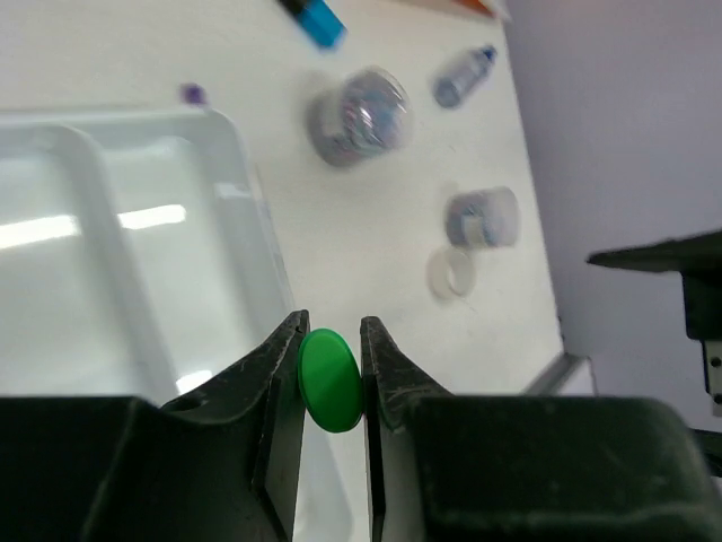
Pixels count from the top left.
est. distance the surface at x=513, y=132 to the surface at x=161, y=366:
20.7 in
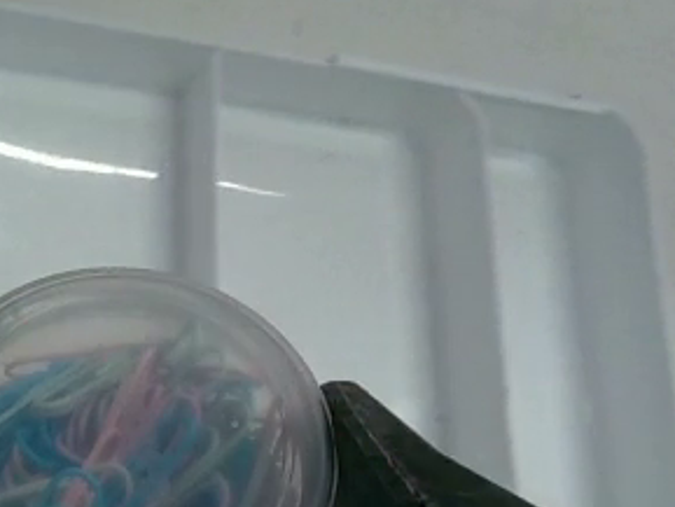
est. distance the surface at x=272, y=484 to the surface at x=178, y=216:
8.1 in
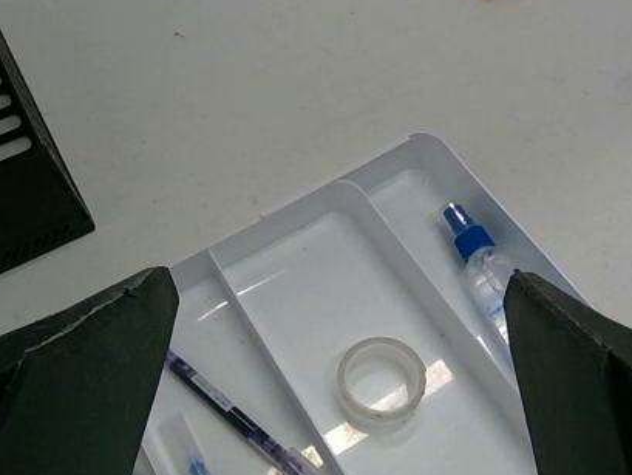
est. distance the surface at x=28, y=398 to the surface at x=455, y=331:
12.1 in
